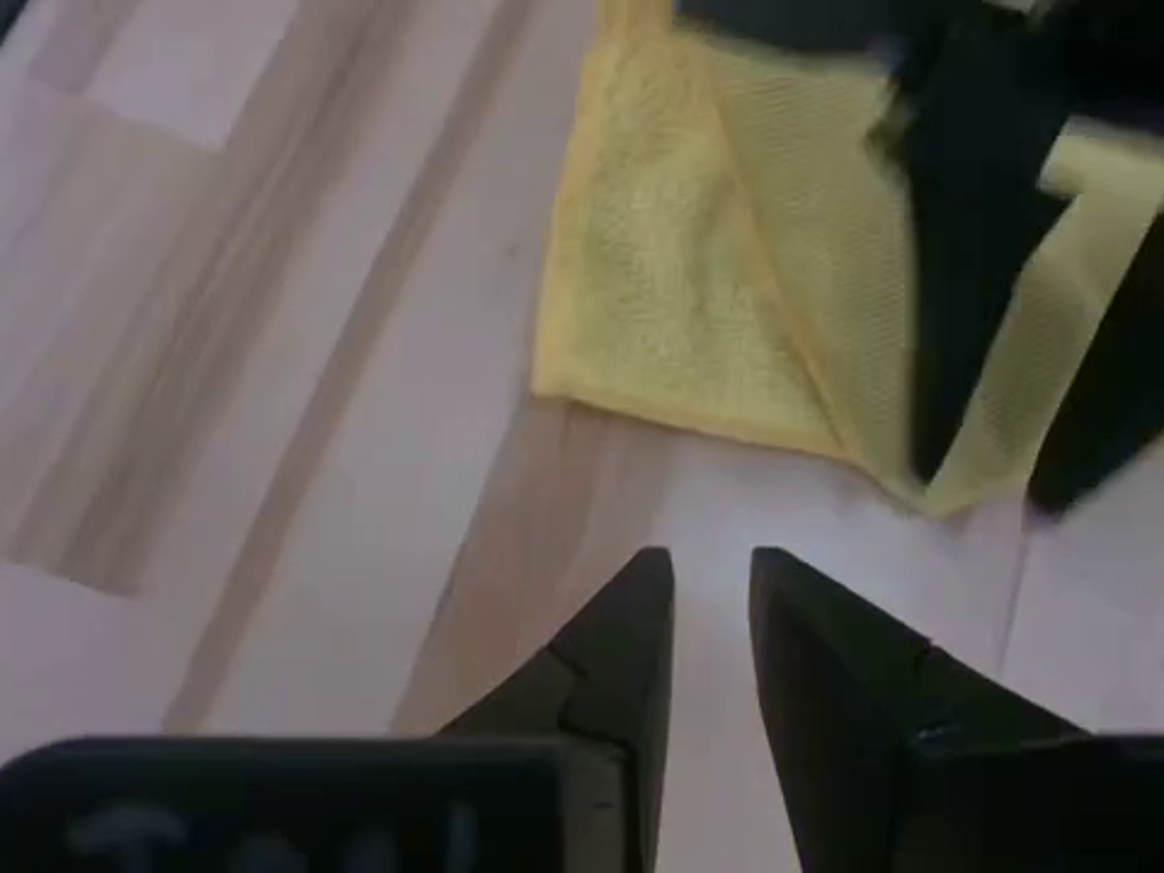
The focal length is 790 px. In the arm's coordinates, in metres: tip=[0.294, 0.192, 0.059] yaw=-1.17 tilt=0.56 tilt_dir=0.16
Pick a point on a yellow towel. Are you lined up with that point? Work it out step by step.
Yellow towel: at (726, 316)
Going straight down, the gripper lands at: (633, 578)
Gap right in the picture ~ 0.022 m
Gap up in the picture ~ 0.063 m
Picture right, in the arm's axes = (cos(yaw), sin(yaw)) = (cos(-1.17), sin(-1.17)) = (0.390, -0.921)
Picture up, in the arm's axes = (-sin(yaw), cos(yaw)) = (0.921, 0.390)
Move = gap right * picture right + gap up * picture up = 0.022 * (0.390, -0.921) + 0.063 * (0.921, 0.390) = (0.067, 0.004) m
New position = tip + move = (0.294, 0.192) + (0.067, 0.004) = (0.361, 0.196) m
Distance to move = sqrt(0.067**2 + 0.004**2) = 0.067 m
Lined up (within 0.02 m)? 0.067 >= 0.02, so no
